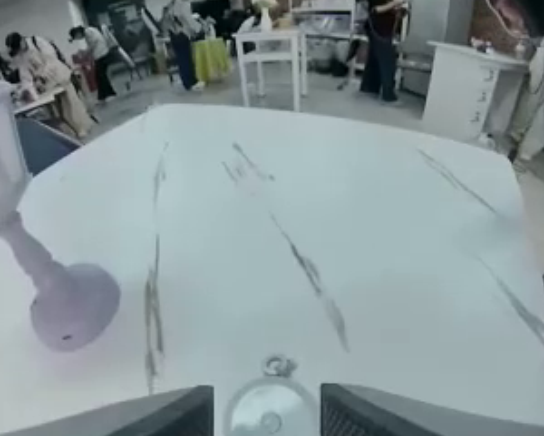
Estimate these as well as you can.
Comparing the small round tape measure seen at (274,427) with pixel (218,384), the object at greater depth is pixel (218,384).
In camera coordinates, pixel (120,233) has a depth of 25.8cm.
The vector from pixel (120,233) to the small round tape measure seen at (274,427) has a length of 23.0cm.
Pixel (434,91) is at a depth of 223.9cm.
